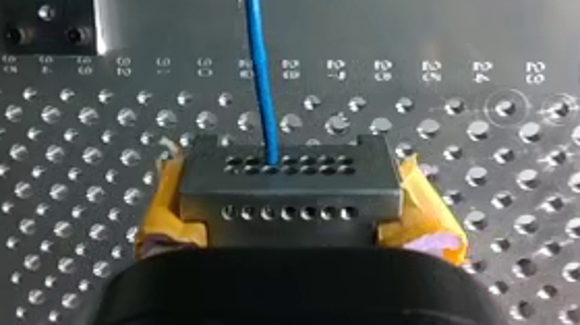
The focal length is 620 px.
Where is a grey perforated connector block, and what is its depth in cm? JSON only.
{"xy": [315, 199], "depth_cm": 12.2}
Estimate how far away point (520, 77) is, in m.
0.253
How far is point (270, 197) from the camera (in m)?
0.123
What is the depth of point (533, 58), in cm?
25.0
